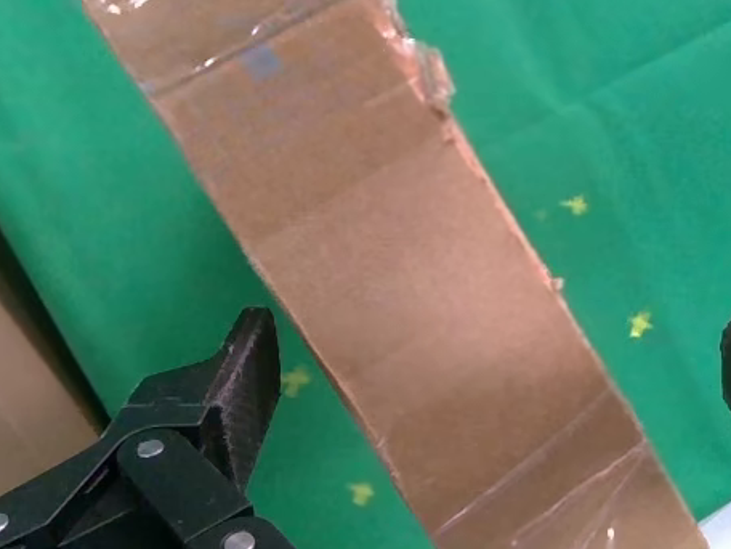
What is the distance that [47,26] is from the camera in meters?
0.346

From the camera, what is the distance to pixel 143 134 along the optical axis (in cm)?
35.6

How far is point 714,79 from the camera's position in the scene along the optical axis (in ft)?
1.244

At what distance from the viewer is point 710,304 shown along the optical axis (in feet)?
1.282

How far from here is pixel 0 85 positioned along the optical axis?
0.345m

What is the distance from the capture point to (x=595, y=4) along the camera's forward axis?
1.220 feet

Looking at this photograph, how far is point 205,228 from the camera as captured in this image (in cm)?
36.5

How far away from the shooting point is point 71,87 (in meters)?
0.349

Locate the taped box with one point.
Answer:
(399, 235)
